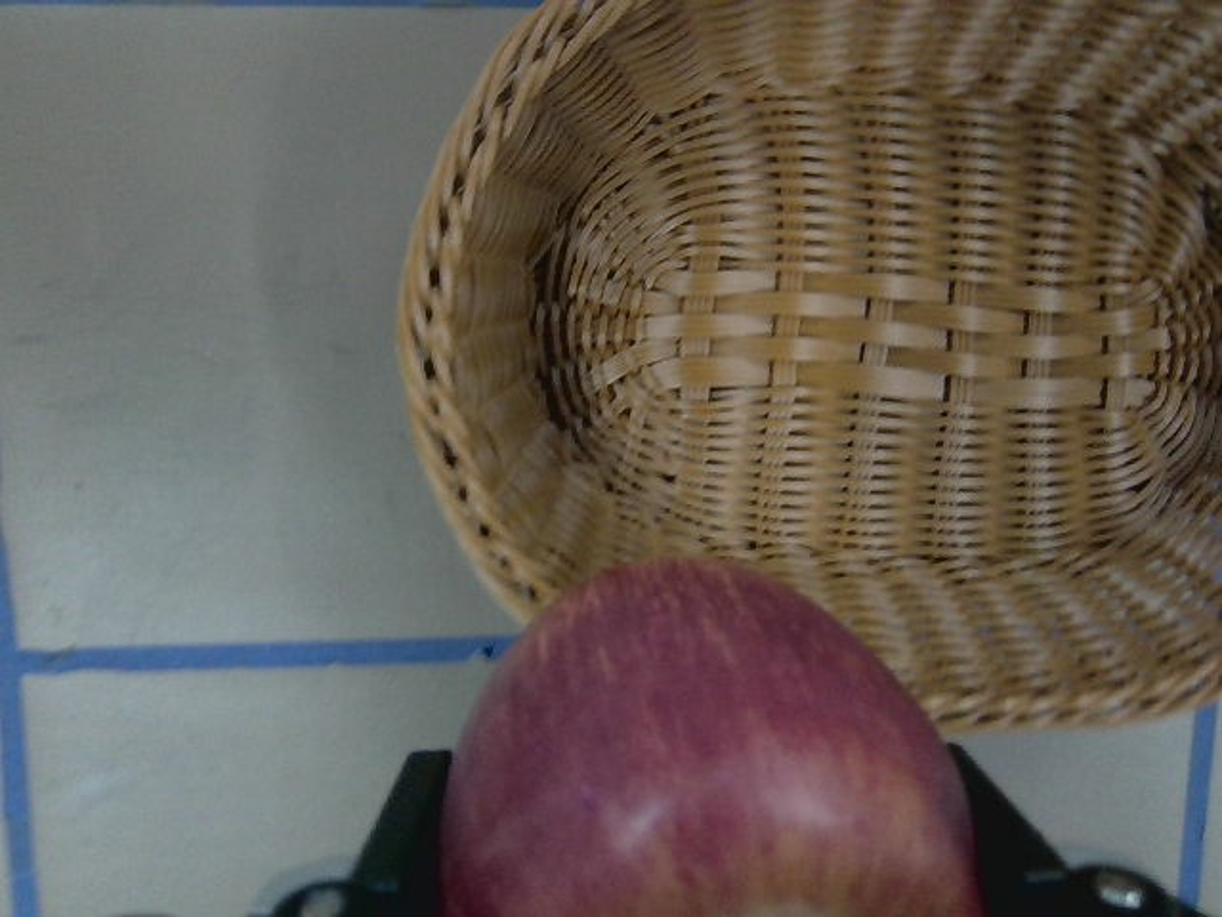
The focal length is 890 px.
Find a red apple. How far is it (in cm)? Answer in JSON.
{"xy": [684, 746], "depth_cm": 11.1}
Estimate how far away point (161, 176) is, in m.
0.312
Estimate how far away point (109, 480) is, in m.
0.324
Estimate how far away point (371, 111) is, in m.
0.314
